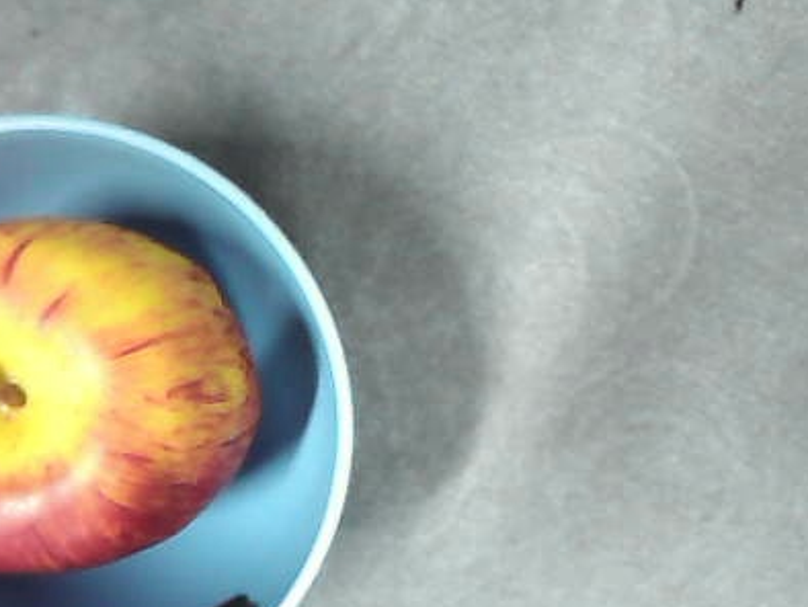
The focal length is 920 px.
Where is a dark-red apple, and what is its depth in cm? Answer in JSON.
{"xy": [54, 392], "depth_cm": 17.1}
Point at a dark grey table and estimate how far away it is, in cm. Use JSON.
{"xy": [790, 220], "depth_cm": 23.5}
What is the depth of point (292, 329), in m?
0.221
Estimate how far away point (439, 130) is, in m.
0.234
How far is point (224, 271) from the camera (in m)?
0.222
